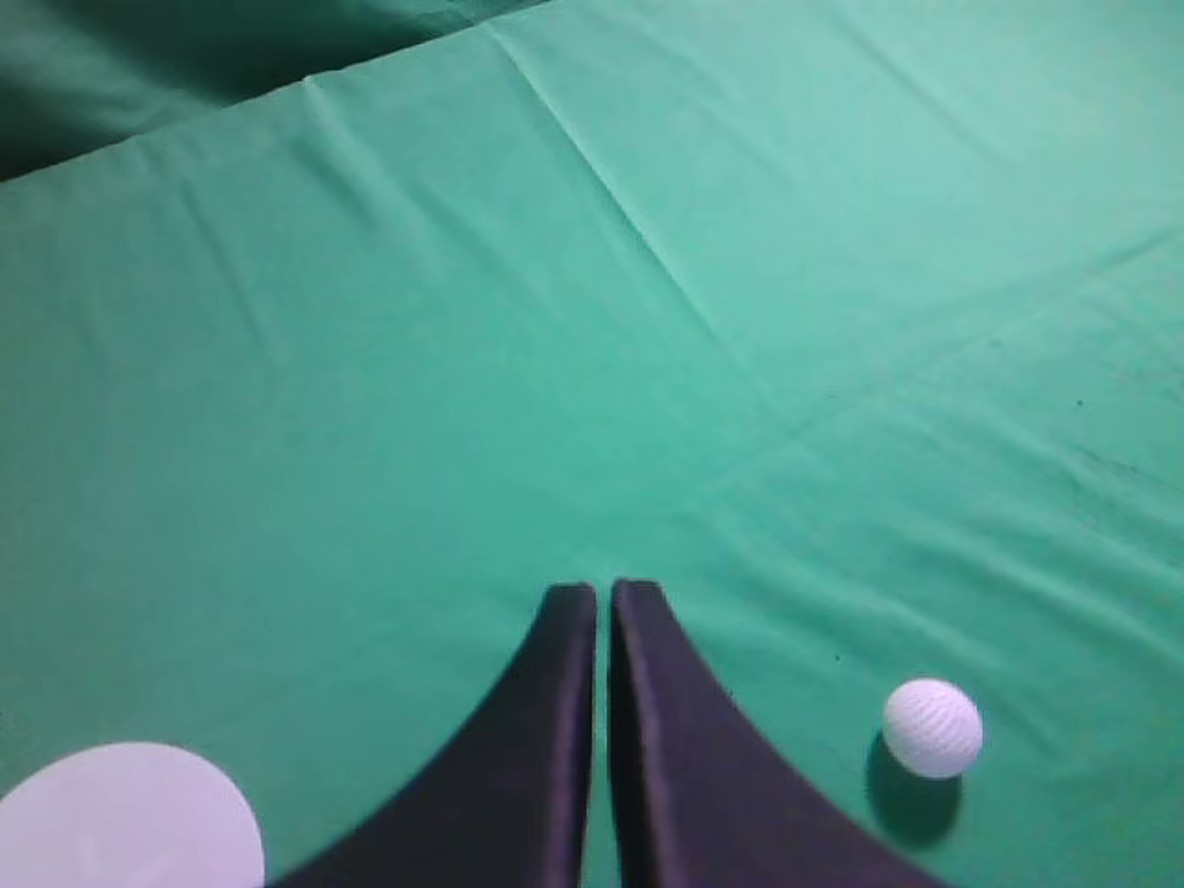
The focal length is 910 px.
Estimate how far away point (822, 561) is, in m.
0.45
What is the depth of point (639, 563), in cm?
44.3
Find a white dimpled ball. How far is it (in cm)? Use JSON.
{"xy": [931, 716], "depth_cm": 36.8}
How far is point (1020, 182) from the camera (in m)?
0.57
